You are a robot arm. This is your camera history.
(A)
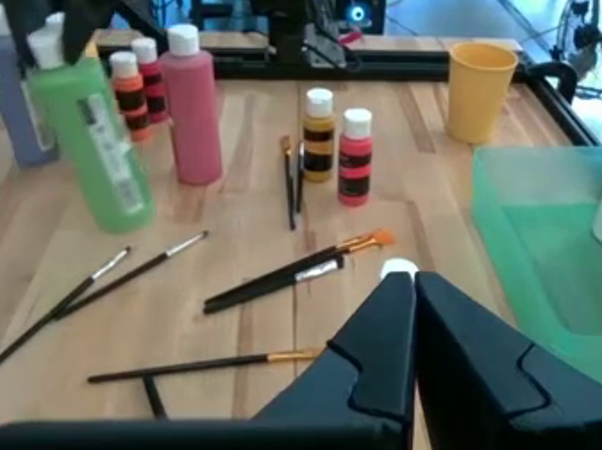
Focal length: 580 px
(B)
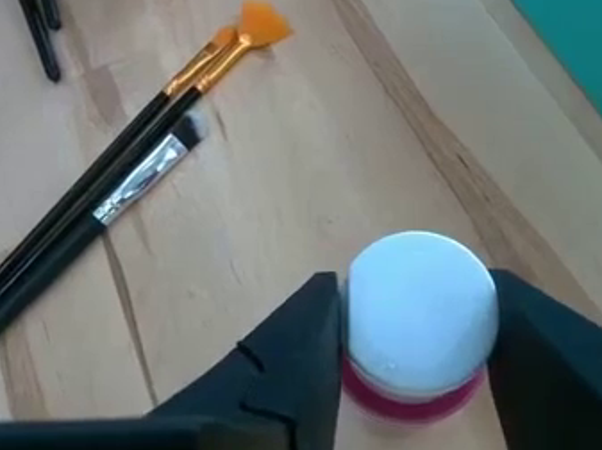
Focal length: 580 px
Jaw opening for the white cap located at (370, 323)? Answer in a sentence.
The breadth of the white cap located at (370, 323) is about 2.4 cm.
